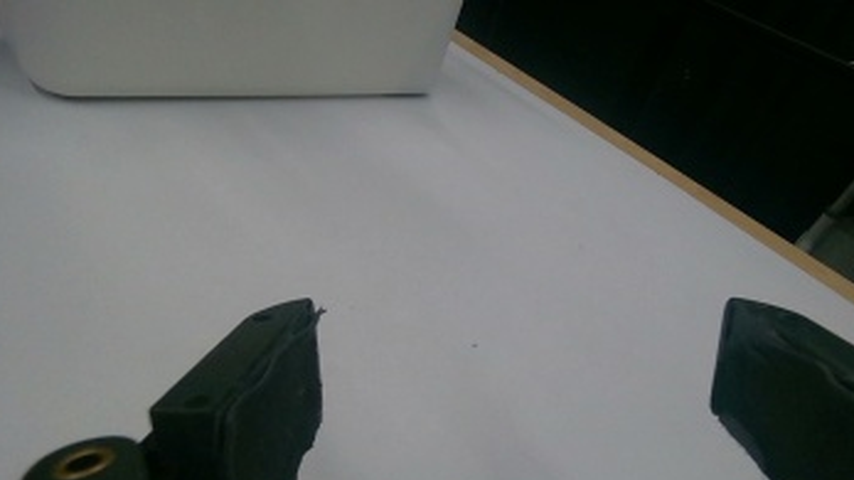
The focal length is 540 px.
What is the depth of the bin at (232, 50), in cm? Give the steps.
Physical span ≈ 25.9 cm
Edge pixels: (13, 49), (446, 49)
Span in the image = 446 − 13 = 433 px
Distance = focal length × physical span / span in the image = 540 × 25.9 / 433 = 32.3 cm
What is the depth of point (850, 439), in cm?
6.6
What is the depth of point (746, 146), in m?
1.843
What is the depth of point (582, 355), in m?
0.249
